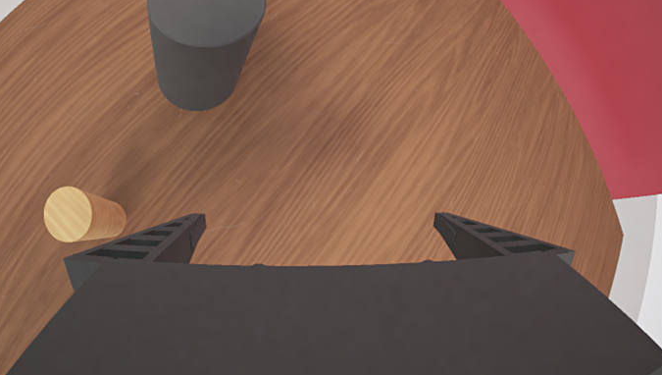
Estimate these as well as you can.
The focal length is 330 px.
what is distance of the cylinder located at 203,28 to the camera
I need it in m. Approximately 0.128 meters
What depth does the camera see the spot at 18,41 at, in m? Approximately 0.151 meters
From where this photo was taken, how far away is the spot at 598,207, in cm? Approximately 44.1 centimeters
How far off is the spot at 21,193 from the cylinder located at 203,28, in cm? Approximately 16.3 centimeters
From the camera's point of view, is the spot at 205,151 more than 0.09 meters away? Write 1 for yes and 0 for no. 1
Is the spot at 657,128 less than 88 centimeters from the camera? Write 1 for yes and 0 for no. 1
